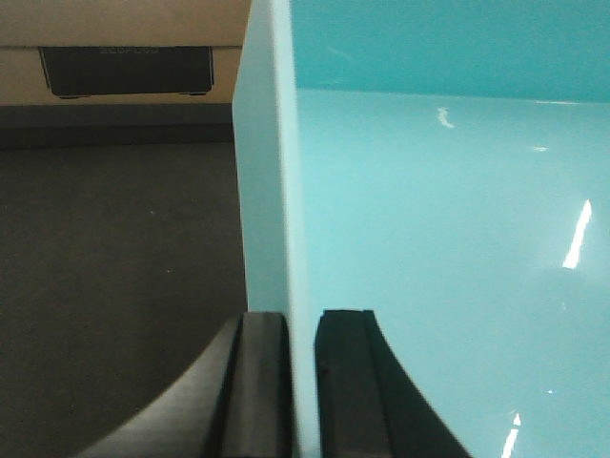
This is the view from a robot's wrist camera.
Need depth of the spot at (115, 248) from the camera.
Answer:
64.6 cm
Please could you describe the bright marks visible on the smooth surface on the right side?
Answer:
They are a few short, white, shiny streaks that look like light reflections.
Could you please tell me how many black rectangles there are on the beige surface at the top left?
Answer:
There is one black rectangle on the beige surface.
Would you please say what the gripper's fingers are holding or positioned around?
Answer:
The gripper's fingers are on either side of the upright wall of a teal, bin-like object.
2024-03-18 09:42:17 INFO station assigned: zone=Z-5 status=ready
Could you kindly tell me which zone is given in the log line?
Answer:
The zone given in the log line is Z-5.
How far does the camera sit from point (488, 20)?
Answer:
21.8 cm
Could you estimate how far point (593, 338) is from the camera?
Answer:
22.8 cm
Please tell me the depth of the blue bin at (429, 248) as seen from the camera.
Answer:
22.4 cm
